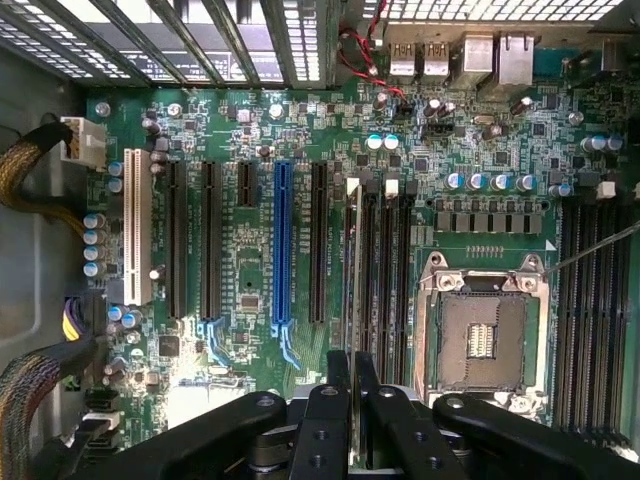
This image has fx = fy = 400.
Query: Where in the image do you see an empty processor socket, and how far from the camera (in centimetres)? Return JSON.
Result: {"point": [482, 335], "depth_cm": 22.6}
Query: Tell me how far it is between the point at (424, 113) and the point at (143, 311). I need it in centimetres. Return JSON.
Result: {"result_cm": 19.8}
